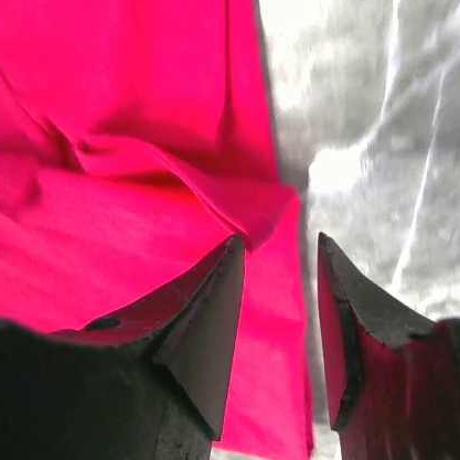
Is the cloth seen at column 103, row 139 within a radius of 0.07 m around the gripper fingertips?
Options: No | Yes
No
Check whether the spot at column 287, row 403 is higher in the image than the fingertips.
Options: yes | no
no
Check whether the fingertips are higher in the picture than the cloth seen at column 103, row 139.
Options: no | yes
no
